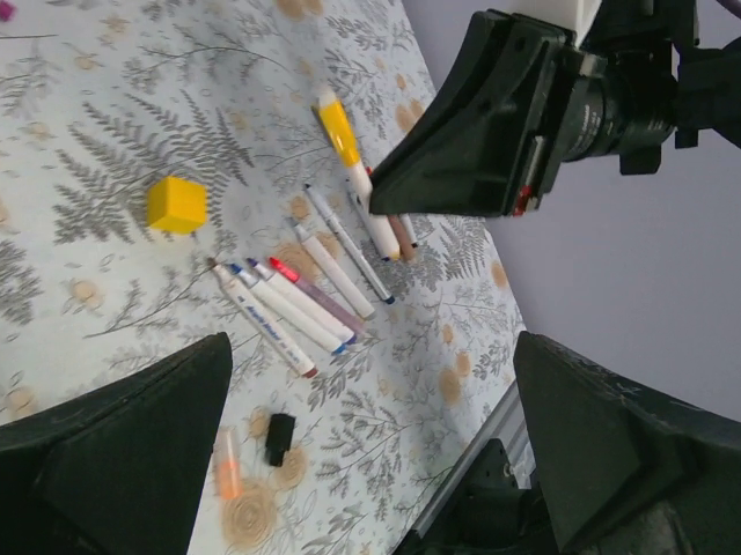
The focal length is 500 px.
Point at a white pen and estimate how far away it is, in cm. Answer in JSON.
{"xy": [315, 197], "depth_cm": 41.9}
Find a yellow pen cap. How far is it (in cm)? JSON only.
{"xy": [332, 115], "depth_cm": 23.6}
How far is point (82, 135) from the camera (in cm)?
28.3
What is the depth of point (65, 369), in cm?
24.7
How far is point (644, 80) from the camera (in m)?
0.297
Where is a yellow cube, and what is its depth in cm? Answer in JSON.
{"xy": [175, 195], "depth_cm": 29.2}
